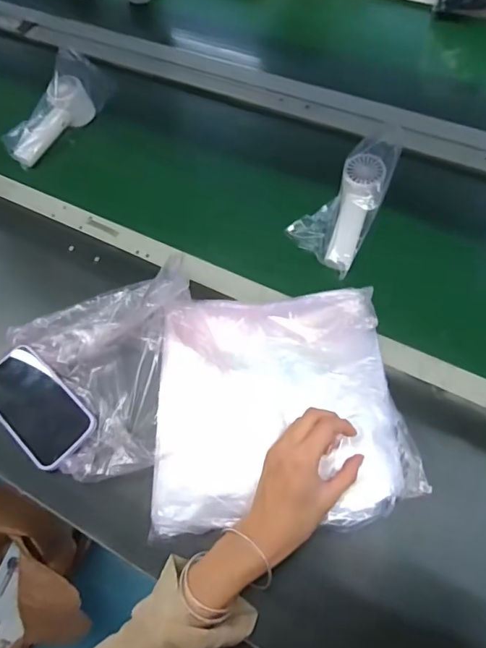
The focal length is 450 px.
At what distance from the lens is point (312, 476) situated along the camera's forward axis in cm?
40.8

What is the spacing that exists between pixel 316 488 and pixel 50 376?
332mm

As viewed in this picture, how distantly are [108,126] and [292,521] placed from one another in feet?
2.38

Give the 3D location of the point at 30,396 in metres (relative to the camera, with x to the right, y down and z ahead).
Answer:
(-0.246, 0.084, 0.536)

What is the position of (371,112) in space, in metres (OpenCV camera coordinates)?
(0.207, -0.341, 0.711)

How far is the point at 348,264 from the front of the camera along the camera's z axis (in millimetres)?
560

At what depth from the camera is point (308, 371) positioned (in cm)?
48.9

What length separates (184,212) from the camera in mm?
999

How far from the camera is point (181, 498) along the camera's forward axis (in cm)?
47.5

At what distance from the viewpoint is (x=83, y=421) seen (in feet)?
1.69

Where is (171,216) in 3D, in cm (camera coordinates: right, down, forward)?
(-15.5, -23.6, 99.0)

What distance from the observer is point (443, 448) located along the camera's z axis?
0.47 meters

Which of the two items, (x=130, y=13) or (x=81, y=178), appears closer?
(x=81, y=178)

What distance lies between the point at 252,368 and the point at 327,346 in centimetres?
8.7

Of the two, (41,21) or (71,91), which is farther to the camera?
(41,21)

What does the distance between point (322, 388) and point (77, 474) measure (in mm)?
273

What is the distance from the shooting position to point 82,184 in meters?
0.84

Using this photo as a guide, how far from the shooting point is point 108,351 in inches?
21.17

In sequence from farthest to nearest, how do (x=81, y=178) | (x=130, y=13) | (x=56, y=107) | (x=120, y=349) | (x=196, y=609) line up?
(x=130, y=13)
(x=81, y=178)
(x=56, y=107)
(x=120, y=349)
(x=196, y=609)

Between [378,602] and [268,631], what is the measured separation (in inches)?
4.38

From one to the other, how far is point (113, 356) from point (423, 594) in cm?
40.8

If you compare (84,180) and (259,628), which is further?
(84,180)

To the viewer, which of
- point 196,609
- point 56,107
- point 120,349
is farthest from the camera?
point 56,107
